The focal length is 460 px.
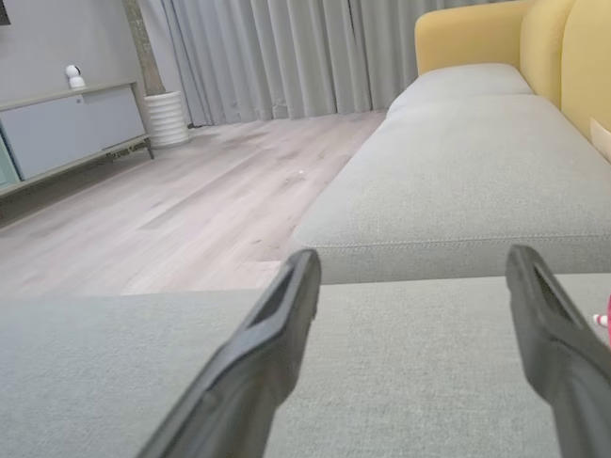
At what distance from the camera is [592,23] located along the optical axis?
0.981 m

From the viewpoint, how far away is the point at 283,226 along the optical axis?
1.724 metres

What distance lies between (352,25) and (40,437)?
12.253 feet

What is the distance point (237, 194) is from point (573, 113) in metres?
1.467

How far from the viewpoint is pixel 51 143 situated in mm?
2584

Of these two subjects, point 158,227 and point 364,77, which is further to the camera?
point 364,77

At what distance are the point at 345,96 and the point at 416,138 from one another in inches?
116.72

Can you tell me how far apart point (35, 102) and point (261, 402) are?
9.160ft

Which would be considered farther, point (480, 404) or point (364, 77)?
point (364, 77)

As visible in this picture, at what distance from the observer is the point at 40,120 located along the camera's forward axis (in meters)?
2.527

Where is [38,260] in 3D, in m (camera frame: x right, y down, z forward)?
(-0.936, 0.114, 1.878)

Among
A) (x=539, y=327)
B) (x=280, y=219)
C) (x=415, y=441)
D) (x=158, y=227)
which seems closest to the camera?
(x=539, y=327)

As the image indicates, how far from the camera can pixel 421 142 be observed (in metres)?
1.003

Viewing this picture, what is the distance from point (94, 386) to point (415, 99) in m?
1.616

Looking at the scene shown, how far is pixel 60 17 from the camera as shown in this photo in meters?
3.125

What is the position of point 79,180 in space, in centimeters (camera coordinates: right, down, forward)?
(-131.2, -29.3, 307.9)

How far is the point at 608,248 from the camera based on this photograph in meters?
0.538

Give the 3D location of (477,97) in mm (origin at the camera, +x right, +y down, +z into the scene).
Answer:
(558, -435, 1439)

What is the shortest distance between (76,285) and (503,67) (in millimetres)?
2111

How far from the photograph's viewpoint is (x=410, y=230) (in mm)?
645

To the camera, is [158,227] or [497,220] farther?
[158,227]

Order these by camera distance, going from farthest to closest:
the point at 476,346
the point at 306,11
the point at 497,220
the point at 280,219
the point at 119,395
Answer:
the point at 306,11, the point at 280,219, the point at 497,220, the point at 119,395, the point at 476,346

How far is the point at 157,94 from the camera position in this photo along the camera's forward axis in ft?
11.402
